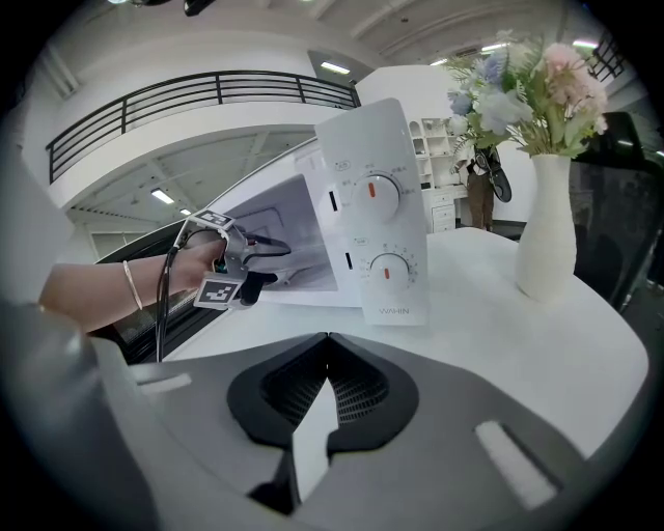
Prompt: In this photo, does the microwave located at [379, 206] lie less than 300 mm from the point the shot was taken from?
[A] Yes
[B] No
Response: A

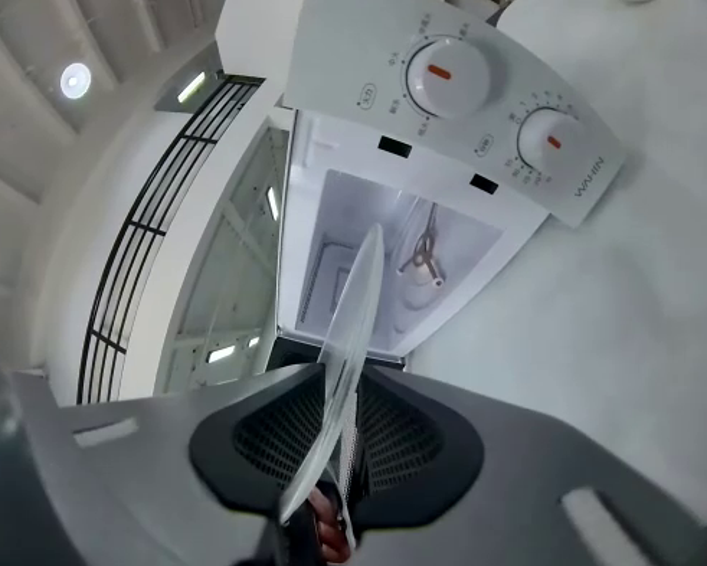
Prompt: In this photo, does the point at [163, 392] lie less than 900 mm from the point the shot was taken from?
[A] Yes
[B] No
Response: B

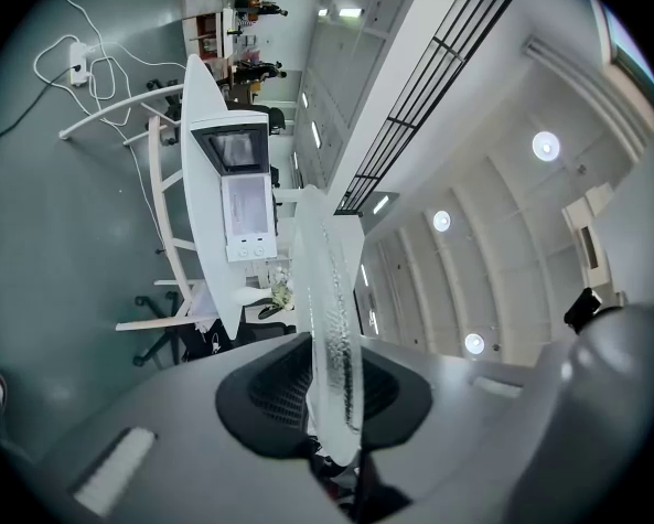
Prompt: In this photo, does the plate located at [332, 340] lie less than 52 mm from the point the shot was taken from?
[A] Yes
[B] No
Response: B

